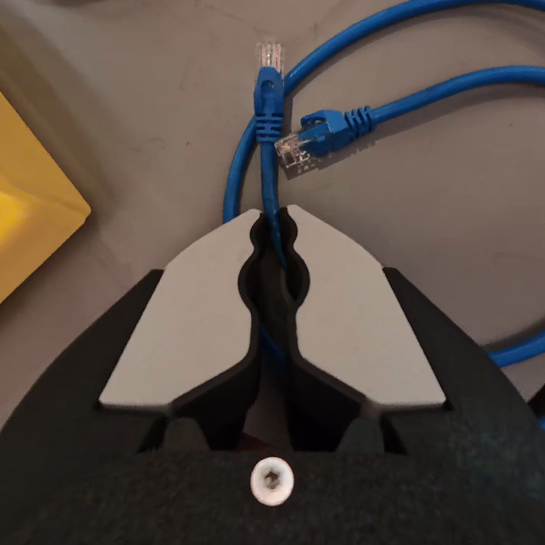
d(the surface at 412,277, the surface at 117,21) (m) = 0.19
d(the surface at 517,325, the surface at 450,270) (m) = 0.03
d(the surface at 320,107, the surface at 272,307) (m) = 0.09
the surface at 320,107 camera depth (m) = 0.14
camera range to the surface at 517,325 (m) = 0.13
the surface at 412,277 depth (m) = 0.13
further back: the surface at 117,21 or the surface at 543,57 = surface at 117,21
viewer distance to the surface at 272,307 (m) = 0.14
